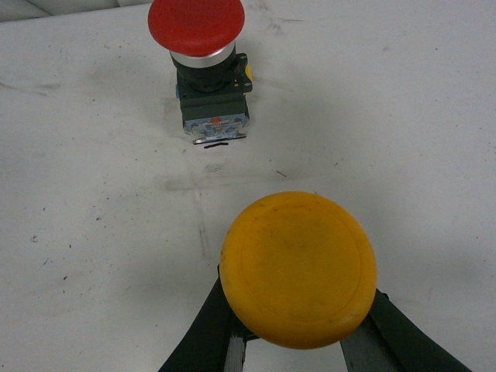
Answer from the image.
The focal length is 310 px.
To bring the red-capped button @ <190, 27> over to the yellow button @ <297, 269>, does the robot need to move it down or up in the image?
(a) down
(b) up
a
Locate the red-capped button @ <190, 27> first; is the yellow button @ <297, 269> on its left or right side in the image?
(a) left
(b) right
b
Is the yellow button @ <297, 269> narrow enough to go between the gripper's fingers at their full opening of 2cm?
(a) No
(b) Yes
a
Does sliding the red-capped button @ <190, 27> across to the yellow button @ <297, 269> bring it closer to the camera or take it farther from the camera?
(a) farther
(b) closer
b
